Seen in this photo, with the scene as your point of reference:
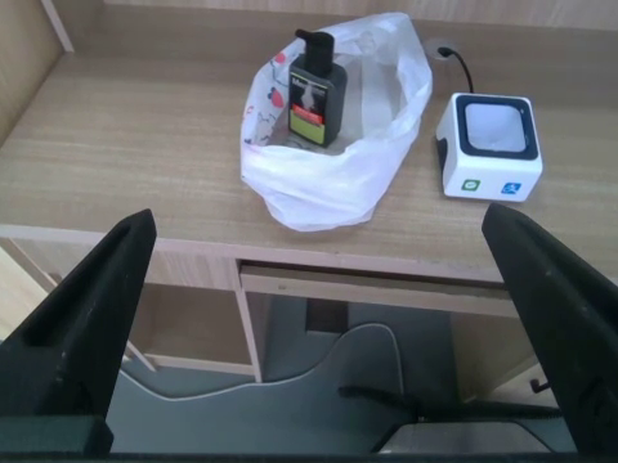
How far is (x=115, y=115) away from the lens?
0.553m

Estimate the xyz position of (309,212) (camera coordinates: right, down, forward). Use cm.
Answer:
(0.0, -1.9, 43.1)

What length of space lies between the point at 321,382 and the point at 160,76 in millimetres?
798

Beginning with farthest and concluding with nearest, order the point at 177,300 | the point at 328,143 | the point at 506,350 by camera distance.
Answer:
1. the point at 177,300
2. the point at 506,350
3. the point at 328,143

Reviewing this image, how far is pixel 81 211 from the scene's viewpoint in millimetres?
460

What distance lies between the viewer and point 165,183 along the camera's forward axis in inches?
19.35

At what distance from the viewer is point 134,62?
0.619 metres

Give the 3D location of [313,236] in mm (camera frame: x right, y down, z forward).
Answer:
(4, 5, 463)

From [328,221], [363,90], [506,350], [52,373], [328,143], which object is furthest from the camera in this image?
[506,350]

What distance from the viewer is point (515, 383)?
86.2cm

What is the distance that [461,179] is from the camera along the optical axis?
484mm

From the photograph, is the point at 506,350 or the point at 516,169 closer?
the point at 516,169

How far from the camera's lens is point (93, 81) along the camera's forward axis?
0.588 metres

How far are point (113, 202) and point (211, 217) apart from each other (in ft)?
0.383

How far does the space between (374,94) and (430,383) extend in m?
0.780

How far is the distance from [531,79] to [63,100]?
675 millimetres

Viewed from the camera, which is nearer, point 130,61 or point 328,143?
point 328,143

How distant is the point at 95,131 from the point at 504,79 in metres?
0.584

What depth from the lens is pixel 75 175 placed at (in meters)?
0.489

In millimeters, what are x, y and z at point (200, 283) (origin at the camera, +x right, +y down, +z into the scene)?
(-149, 72, 568)

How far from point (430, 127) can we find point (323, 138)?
0.154 m

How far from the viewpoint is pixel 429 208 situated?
19.57 inches
